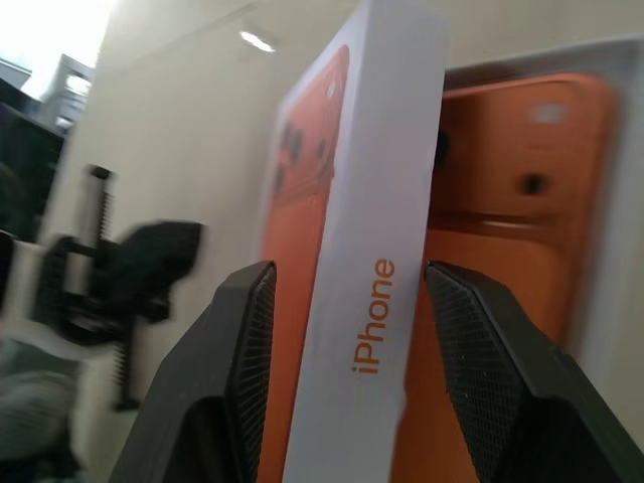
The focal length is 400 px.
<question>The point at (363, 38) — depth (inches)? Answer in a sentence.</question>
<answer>The point at (363, 38) sits 4.1 in from the camera.</answer>
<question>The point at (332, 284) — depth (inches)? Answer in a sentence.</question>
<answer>The point at (332, 284) sits 3.8 in from the camera.</answer>
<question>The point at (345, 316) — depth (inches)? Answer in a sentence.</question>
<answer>The point at (345, 316) sits 3.8 in from the camera.</answer>
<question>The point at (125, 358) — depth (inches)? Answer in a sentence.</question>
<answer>The point at (125, 358) sits 8.3 in from the camera.</answer>
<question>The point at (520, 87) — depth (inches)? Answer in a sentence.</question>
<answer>The point at (520, 87) sits 4.6 in from the camera.</answer>
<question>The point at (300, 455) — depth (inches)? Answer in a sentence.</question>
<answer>The point at (300, 455) sits 3.8 in from the camera.</answer>
